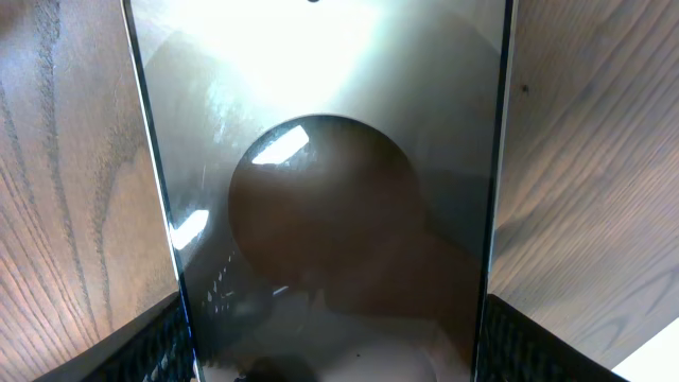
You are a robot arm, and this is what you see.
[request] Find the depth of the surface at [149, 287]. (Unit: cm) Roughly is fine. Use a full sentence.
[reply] Relative to the camera, the surface at [149, 287] sits at a depth of 23 cm.
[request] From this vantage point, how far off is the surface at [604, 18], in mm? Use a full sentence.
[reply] Along the camera's viewing axis, the surface at [604, 18] is 167 mm out.
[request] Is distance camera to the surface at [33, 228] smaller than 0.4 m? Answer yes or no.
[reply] yes
